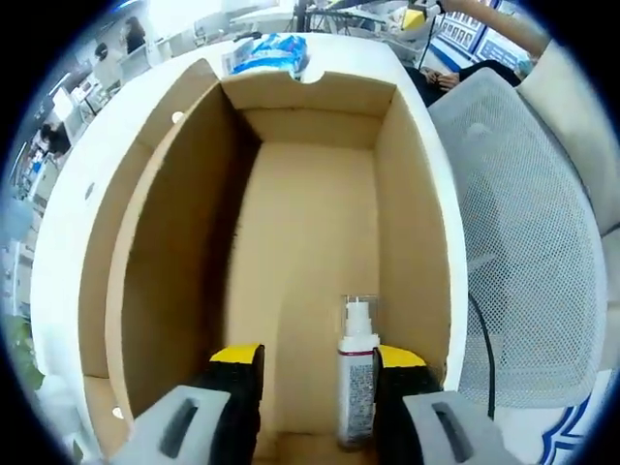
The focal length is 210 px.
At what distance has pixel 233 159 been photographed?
17.5 cm

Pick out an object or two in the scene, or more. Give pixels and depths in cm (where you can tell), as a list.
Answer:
- open brown cardboard shoe box (174, 242): 11.1 cm
- white spray bottle (357, 373): 11.5 cm
- grey mesh chair (523, 242)

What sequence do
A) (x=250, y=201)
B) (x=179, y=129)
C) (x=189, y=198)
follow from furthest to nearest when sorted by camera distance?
(x=250, y=201) > (x=189, y=198) > (x=179, y=129)

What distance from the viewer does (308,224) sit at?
0.171 meters

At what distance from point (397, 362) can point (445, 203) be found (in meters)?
0.080

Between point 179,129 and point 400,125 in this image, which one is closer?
point 179,129

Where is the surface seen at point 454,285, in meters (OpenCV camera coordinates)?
(0.058, 0.014, 0.074)

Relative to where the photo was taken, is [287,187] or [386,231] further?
[287,187]

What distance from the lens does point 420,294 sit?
0.099 m

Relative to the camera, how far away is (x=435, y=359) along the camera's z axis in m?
0.075

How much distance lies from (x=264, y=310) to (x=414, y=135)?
6.45 inches

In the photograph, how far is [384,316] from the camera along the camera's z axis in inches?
5.69

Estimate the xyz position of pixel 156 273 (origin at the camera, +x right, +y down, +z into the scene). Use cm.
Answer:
(-9.9, 1.2, 9.4)

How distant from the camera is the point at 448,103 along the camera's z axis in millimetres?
218

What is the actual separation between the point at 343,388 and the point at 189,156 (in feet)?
0.636

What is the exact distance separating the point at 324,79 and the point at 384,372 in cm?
19.8

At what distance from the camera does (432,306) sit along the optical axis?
86mm

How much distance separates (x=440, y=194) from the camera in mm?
86
